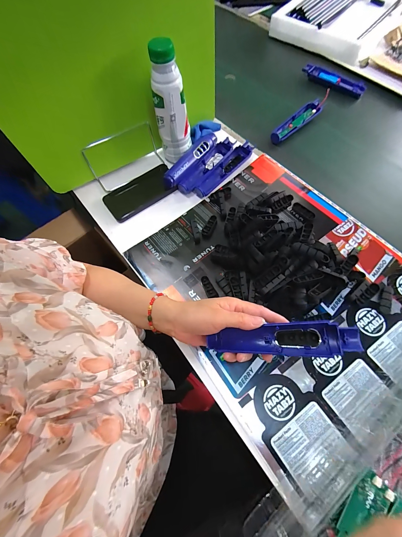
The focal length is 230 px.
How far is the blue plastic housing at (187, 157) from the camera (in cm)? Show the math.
Edges: (214, 133), (165, 184)
Actual size ≈ 15.4 cm
Apparent size = √((214 − 165)² + (184 − 133)²) = 71 px
Distance from the camera = focal length × actual size / apparent size = 230 × 15.4 / 71 = 49.9 cm
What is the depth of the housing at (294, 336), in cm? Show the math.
Edges: (206, 338), (360, 338)
Actual size ≈ 18.9 cm
Apparent size = 360 − 206 = 154 px
Distance from the camera = focal length × actual size / apparent size = 230 × 18.9 / 154 = 28.2 cm
